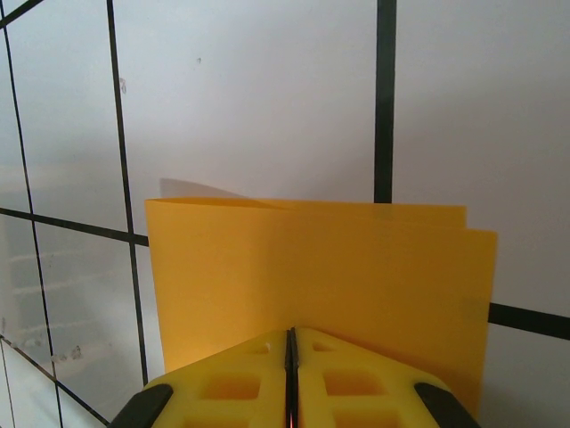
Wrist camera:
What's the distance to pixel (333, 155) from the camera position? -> approximately 8.0 cm
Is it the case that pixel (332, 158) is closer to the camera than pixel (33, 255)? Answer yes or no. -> yes
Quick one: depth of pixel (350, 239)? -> approximately 7.9 cm
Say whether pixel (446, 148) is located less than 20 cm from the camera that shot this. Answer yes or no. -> yes
